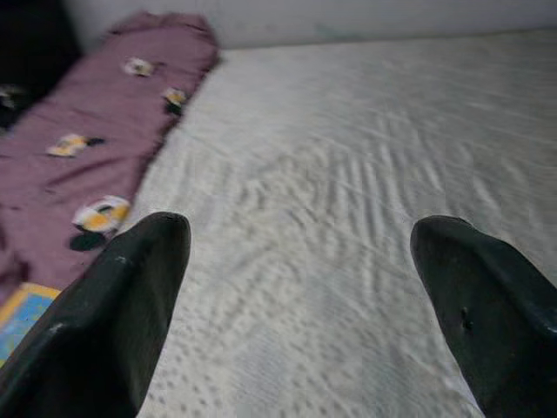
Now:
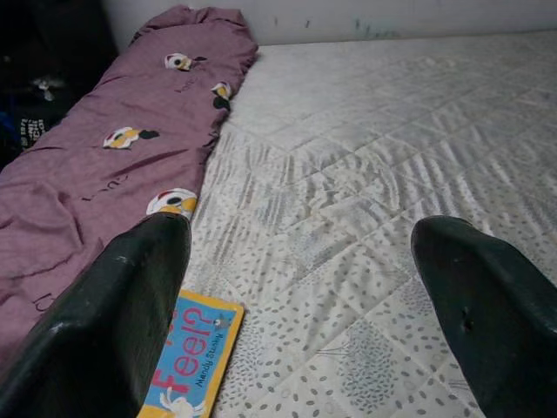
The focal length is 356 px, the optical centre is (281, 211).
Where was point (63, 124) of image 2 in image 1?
[12, 131]
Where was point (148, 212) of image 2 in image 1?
[75, 220]
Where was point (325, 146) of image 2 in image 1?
[266, 151]
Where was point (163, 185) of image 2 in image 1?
[96, 192]
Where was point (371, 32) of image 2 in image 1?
[334, 36]
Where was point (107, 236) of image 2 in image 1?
[28, 247]
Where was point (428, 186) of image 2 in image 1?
[358, 191]
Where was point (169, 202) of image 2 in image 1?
[99, 210]
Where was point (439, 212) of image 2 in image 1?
[364, 216]
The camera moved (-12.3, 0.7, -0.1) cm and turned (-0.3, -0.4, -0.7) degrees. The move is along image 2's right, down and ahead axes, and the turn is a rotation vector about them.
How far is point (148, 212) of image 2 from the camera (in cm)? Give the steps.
In image 1: (75, 220)
Lens distortion: small
Without the rotation = (75, 220) rotated by (0.3, 0.4, 0.7) degrees = (78, 216)
Parallax in x = 78 - 148 = -70 px
Pixels from centre = 78 - 281 = -203 px
Depth = (focal length · move right - pixels from centre · move ahead) / parallax = (356 · (-12.3) - (-203) · (-0.1)) / (-70) = (-4378.8 - 20.3) / (-70) = -4399.1 / (-70) = 62.8 cm
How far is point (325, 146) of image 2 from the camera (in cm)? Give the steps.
In image 1: (266, 151)
Lens distortion: small
Without the rotation = (266, 151) rotated by (0.3, 0.4, 0.7) degrees = (269, 149)
Parallax in x = 269 - 325 = -56 px
Pixels from centre = 269 - 281 = -12 px
Depth = (focal length · move right - pixels from centre · move ahead) / parallax = (356 · (-12.3) - (-12) · (-0.1)) / (-56) = (-4378.8 - 1.2) / (-56) = -4380 / (-56) = 78.2 cm
